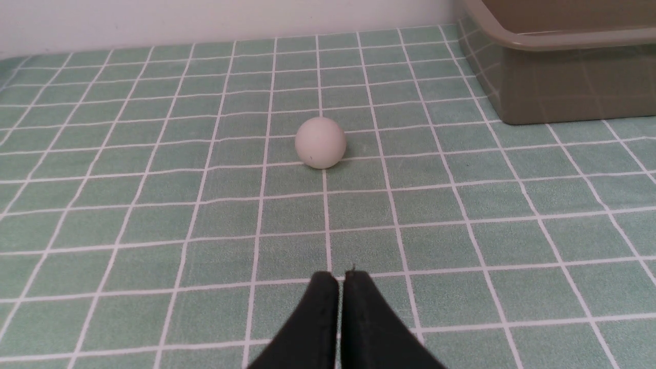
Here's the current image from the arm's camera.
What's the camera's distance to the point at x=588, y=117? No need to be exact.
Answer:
392 mm, roughly.
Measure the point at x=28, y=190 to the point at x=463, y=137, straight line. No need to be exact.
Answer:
I'd say 351 mm.
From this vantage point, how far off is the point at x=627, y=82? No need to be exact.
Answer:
360 mm from the camera.
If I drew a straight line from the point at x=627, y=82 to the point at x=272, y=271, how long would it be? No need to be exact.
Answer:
About 306 mm apart.
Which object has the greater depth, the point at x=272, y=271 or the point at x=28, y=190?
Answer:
The point at x=28, y=190 is the more distant one.
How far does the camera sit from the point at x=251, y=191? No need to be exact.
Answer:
Around 351 mm.
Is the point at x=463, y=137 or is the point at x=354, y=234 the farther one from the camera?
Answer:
The point at x=463, y=137 is further away.
